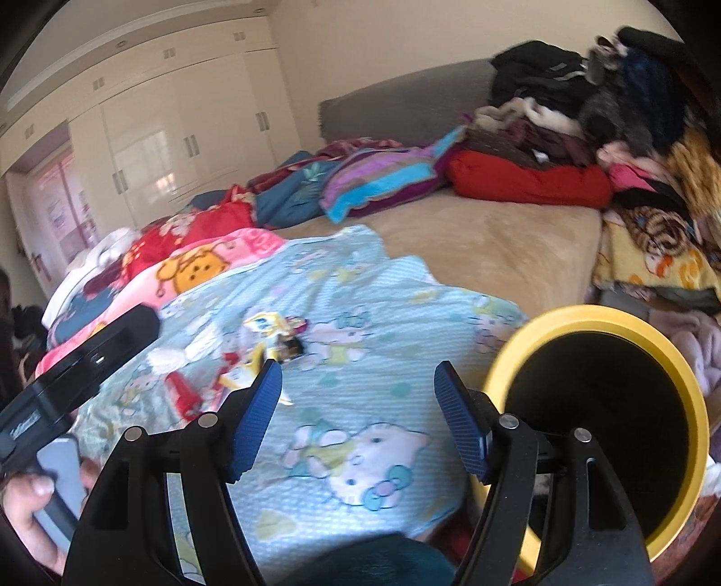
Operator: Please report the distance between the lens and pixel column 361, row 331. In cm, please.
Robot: Looks like 35.3 centimeters.
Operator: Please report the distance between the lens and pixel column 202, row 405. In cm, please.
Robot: Looks like 26.8 centimeters.
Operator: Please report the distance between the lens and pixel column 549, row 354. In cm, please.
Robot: Looks like 22.3 centimeters.
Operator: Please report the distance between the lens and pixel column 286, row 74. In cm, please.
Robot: Looks like 225.1 centimeters.
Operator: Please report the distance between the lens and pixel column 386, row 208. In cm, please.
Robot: Looks like 79.5 centimeters.
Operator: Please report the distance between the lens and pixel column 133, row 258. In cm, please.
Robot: Looks like 70.2 centimeters.
